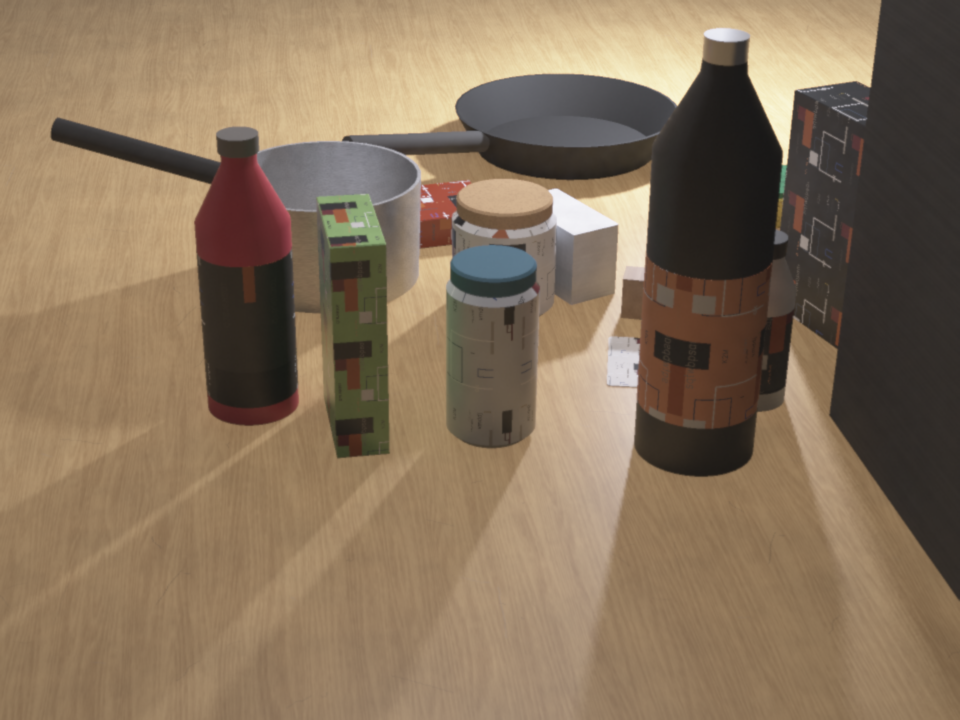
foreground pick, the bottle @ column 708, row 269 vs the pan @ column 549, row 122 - the bottle
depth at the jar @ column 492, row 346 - 116 cm
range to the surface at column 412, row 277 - 145 cm
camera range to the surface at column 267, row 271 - 118 cm
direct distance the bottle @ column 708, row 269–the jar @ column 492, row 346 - 17 cm
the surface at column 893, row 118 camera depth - 110 cm
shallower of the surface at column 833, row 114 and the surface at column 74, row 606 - the surface at column 74, row 606
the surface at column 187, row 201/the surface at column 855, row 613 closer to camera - the surface at column 855, row 613
